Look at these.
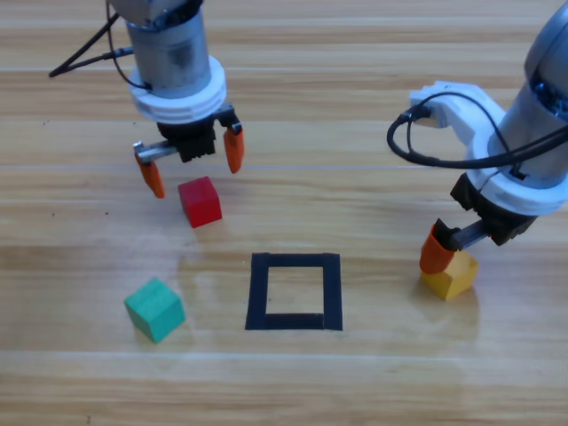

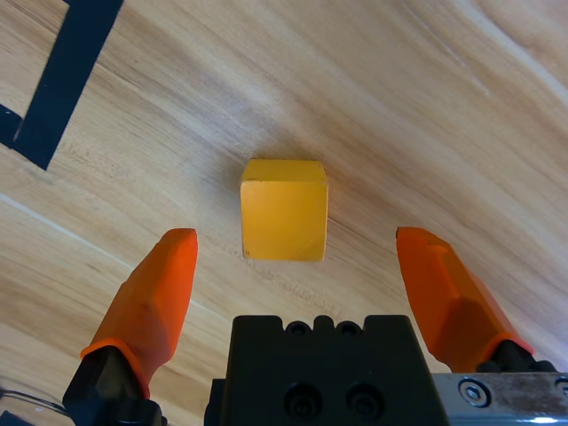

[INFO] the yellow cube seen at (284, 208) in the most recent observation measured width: 4 centimetres
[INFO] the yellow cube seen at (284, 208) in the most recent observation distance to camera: 15 centimetres
